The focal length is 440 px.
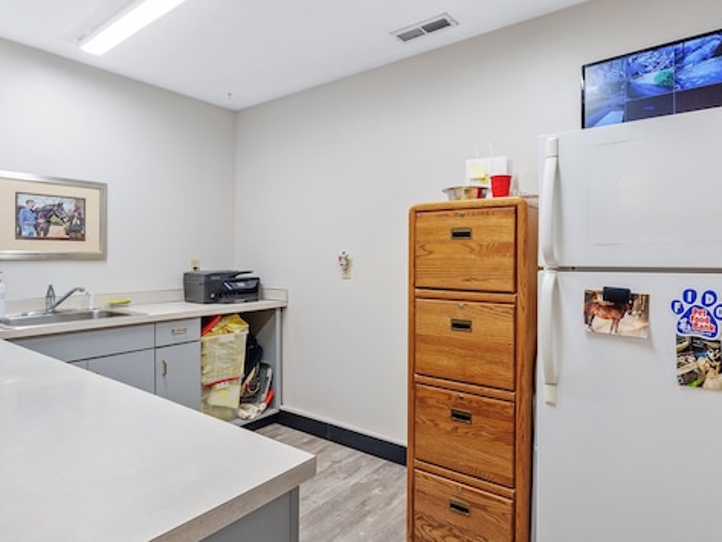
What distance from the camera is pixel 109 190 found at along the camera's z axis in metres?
3.27

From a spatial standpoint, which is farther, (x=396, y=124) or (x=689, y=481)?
(x=396, y=124)

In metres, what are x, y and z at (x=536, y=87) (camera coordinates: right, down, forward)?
(0.94, -0.98, 2.26)

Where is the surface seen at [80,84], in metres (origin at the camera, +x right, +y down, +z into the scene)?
(-1.87, -1.25, 3.09)

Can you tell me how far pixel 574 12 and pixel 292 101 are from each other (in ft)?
7.00

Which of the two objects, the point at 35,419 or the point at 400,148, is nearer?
the point at 35,419

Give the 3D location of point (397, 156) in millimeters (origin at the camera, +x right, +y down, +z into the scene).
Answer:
(249, -752, 2857)

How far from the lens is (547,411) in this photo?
5.40 ft

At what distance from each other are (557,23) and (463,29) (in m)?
0.51

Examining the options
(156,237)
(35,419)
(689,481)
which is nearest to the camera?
(35,419)

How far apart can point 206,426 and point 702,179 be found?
1584mm

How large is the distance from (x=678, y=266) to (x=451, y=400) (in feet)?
3.48

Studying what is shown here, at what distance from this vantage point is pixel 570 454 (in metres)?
1.58

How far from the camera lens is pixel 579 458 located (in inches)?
61.5

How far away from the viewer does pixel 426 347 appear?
6.78 ft

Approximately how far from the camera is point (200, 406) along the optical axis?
123 inches

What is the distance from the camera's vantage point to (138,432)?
0.94 m

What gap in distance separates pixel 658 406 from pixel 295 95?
3.16 m

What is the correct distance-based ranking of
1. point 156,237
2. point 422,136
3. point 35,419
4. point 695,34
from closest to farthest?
point 35,419 → point 695,34 → point 422,136 → point 156,237

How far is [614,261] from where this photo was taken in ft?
4.90

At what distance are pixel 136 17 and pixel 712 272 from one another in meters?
2.87

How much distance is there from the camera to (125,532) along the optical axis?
0.62 m

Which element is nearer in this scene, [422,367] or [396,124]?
[422,367]
